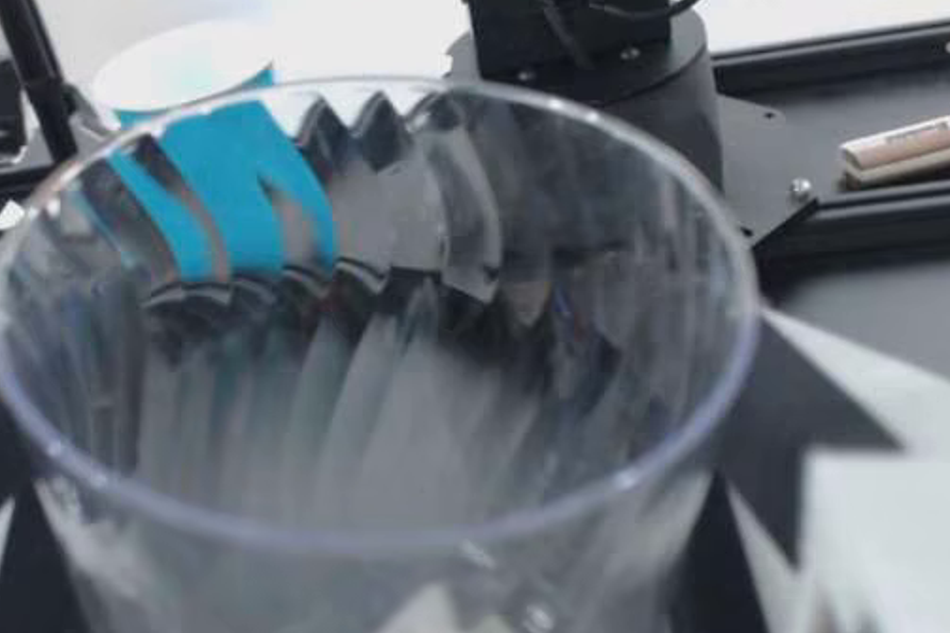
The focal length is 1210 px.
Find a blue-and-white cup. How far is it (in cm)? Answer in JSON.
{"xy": [186, 70], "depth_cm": 62.8}
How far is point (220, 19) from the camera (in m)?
0.810
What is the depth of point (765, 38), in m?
0.725
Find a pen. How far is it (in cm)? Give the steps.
Location: (903, 146)
Edges: (901, 129), (913, 176)
Size in the image = sqrt((913 - 901)**2 + (176 - 129)**2) = 49 px
Physical size ~ 2.4 cm
Depth = focal length * physical size / size in the image = 1210 * 2.4 / 49 = 59.3 cm
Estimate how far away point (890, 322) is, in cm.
50.7
